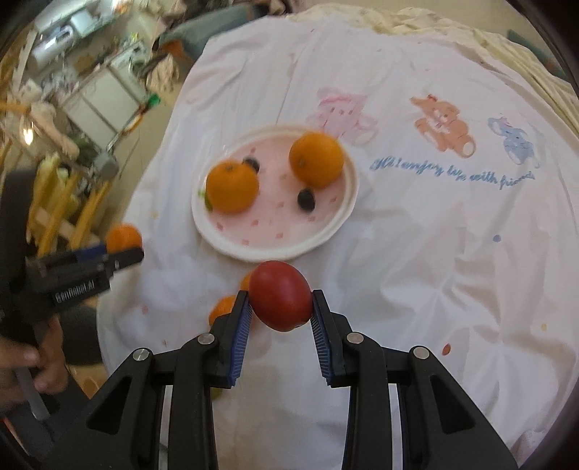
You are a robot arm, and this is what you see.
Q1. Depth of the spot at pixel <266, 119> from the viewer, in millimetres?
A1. 321 millimetres

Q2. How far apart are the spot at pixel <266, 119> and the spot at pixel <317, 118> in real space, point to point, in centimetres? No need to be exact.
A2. 8 centimetres

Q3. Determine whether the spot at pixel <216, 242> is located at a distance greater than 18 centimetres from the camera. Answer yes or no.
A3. yes

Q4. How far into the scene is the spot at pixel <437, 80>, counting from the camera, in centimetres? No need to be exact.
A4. 27 centimetres

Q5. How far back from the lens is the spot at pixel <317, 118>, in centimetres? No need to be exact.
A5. 30 centimetres

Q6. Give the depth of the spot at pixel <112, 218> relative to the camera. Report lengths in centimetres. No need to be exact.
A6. 117 centimetres

